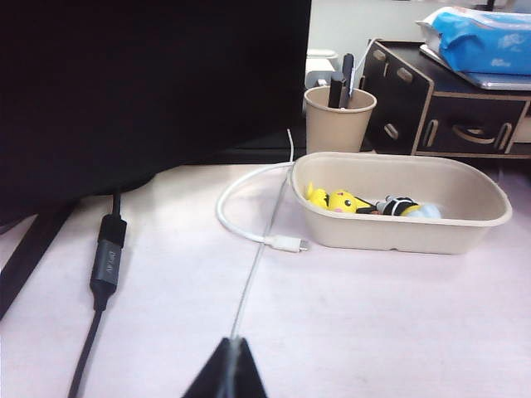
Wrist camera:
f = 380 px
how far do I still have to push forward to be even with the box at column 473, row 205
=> 244 mm
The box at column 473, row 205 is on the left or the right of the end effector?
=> right
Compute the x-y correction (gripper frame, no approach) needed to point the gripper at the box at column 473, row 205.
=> 194 mm right and 96 mm down
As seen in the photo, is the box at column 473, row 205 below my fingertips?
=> no
